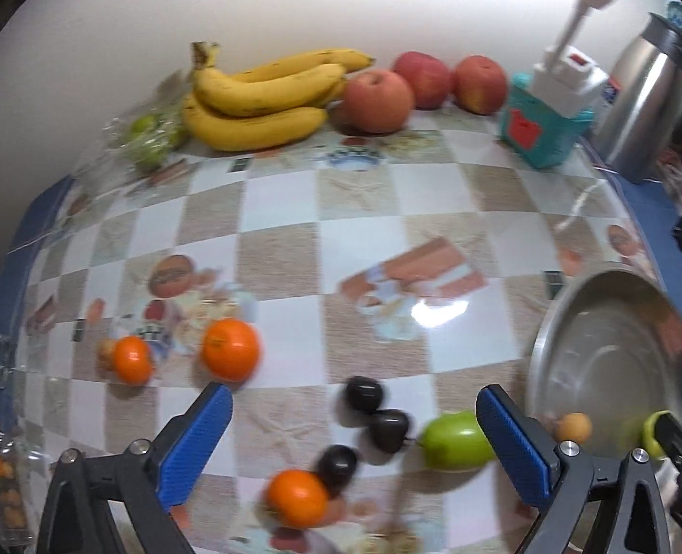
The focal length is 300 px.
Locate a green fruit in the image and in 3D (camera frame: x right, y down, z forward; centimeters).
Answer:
(457, 440), at (6.0, 8.4, 12.6)

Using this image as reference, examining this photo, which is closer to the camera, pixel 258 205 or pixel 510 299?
pixel 510 299

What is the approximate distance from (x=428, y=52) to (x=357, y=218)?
28.4 cm

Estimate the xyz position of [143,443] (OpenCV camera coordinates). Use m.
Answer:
(-0.059, 0.047, 0.061)

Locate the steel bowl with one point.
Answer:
(611, 335)

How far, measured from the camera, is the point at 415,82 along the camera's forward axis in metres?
0.271

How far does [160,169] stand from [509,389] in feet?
1.383

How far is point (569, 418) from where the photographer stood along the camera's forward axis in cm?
13.3

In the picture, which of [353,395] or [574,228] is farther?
[574,228]

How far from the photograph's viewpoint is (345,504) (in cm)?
14.0

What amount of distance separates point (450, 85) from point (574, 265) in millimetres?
241

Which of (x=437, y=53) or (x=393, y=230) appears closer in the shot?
(x=393, y=230)

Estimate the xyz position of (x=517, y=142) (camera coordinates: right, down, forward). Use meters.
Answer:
(0.189, -0.151, 0.255)

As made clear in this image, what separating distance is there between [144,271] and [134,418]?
0.131 meters

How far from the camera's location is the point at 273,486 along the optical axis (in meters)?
0.125

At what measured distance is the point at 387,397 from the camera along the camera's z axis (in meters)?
0.170

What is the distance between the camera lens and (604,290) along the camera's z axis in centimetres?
16.7

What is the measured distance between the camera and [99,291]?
22.7 centimetres

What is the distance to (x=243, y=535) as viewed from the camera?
0.424 feet
